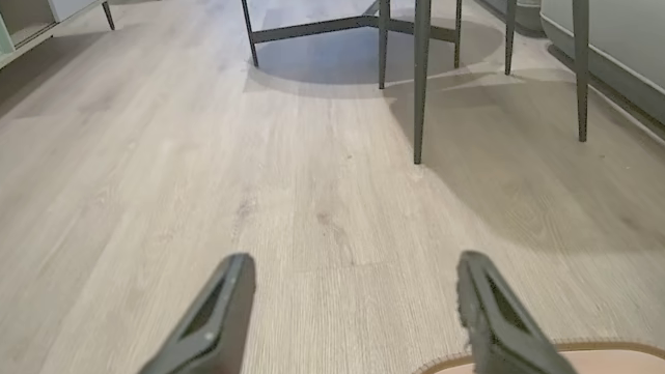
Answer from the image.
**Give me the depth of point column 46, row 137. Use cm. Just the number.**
150.7

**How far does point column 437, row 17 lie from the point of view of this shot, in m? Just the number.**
1.889

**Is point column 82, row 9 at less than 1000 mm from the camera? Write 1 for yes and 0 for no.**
0

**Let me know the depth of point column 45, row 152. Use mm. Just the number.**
1421

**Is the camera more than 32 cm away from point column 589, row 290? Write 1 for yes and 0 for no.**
1

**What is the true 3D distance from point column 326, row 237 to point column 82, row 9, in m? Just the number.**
1.861

